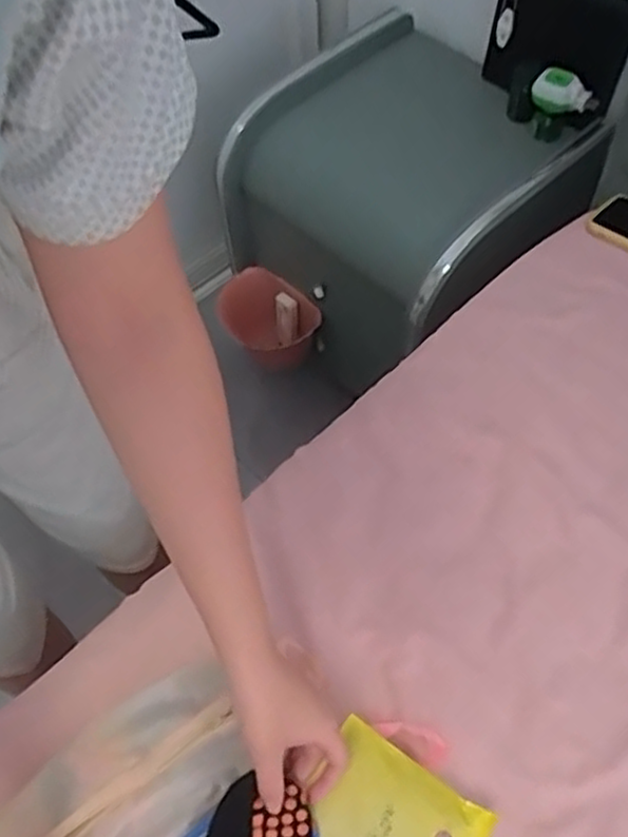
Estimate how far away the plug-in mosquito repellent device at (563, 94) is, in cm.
102.8
